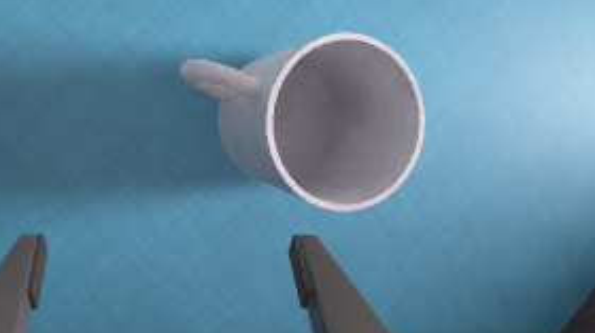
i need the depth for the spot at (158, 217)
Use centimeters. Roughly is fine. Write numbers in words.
Thirty-three centimetres.

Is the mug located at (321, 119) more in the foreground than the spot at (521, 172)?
Yes.

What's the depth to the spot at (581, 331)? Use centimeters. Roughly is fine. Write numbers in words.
Fifty-two centimetres.

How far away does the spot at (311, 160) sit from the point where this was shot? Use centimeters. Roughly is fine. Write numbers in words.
Thirty-six centimetres.

